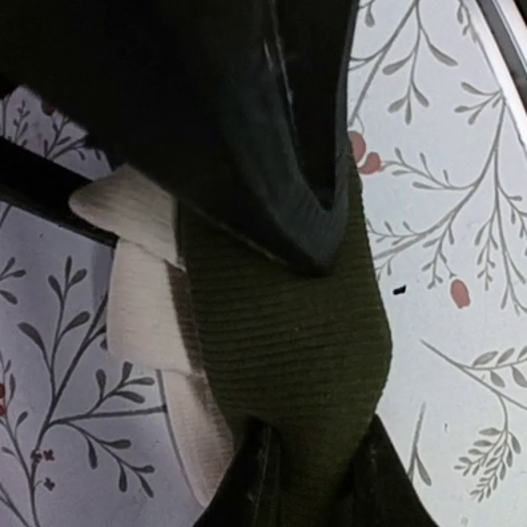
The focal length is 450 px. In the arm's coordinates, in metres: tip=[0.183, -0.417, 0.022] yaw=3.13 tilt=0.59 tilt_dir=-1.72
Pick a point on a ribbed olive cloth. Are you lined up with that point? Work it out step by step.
Ribbed olive cloth: at (296, 348)
Spot straight below the gripper: (308, 404)
Error right in the image ≈ -0.005 m
Error up in the image ≈ 0.022 m
Image right, in the arm's axes = (cos(yaw), sin(yaw)) = (cos(3.13), sin(3.13)) = (-1.000, 0.012)
Image up, in the arm's axes = (-sin(yaw), cos(yaw)) = (-0.012, -1.000)
Move = error right × image right + error up × image up = -0.005 × (-1.000, 0.012) + 0.022 × (-0.012, -1.000) = (0.005, -0.022) m
Goal = tip + move = (0.183, -0.417) + (0.005, -0.022) = (0.188, -0.439) m
Distance to move = √(0.005² + (-0.022)²) = 0.023 m
Lined up (within 0.02 m)? 0.023 ≥ 0.02, so no
